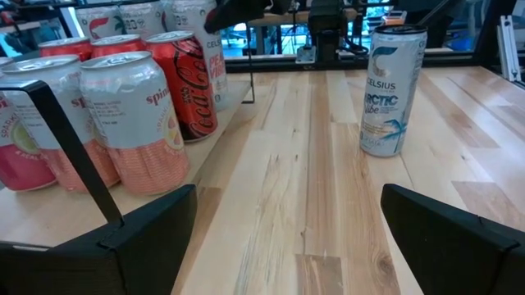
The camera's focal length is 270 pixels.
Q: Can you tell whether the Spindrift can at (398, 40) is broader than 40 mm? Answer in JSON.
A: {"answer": true}
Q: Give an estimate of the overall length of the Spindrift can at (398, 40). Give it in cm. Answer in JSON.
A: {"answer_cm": 16.5}
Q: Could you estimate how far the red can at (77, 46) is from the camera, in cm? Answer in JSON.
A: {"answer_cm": 29.3}
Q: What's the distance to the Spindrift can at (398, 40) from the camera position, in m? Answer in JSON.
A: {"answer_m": 0.282}
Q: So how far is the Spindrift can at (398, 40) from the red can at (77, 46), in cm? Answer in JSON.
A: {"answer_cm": 35.2}
